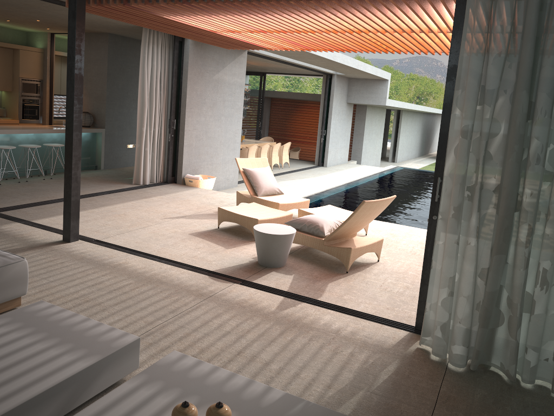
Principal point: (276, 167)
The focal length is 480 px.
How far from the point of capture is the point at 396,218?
9642mm

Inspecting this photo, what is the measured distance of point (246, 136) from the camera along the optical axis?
19.3 metres

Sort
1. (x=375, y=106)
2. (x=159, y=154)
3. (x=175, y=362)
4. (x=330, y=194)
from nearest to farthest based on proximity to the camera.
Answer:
(x=175, y=362) → (x=159, y=154) → (x=330, y=194) → (x=375, y=106)

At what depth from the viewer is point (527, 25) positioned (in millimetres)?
3050

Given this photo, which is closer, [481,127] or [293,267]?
[481,127]

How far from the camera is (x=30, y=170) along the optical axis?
861cm

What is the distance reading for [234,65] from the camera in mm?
10810

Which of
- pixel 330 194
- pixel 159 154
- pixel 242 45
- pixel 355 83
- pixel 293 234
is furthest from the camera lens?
pixel 355 83

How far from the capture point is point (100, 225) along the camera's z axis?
6.27 m

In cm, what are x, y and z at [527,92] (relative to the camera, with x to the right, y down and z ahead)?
(160, -48, 306)

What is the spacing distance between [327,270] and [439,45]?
149 inches

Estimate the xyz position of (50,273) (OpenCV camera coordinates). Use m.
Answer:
(-2.12, 0.98, 4.46)

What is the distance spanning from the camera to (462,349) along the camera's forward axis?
3320mm

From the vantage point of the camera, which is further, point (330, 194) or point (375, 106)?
point (375, 106)

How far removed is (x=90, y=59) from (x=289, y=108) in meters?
12.8

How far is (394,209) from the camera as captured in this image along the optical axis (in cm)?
1051

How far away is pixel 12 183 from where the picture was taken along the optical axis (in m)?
8.28

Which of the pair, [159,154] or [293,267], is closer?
[293,267]

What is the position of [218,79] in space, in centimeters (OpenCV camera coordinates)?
(-127, -189, 1031)

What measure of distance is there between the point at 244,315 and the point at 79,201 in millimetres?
2617

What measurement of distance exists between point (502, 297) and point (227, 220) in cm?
383

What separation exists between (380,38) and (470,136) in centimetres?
407

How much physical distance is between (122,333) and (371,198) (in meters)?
9.23
